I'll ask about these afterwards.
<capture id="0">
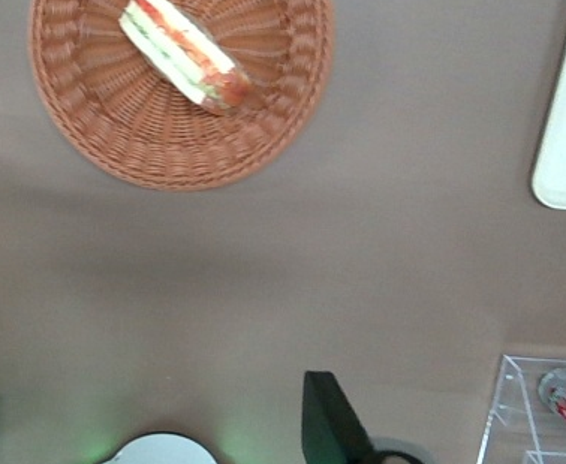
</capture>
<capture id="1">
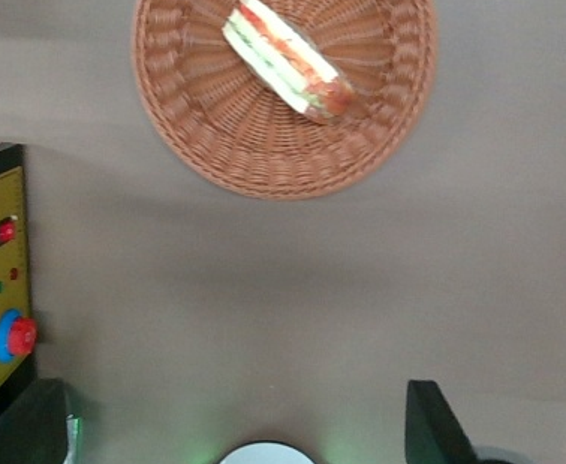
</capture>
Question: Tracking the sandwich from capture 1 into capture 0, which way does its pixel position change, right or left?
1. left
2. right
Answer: 1. left

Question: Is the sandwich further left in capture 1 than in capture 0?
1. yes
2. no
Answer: 2. no

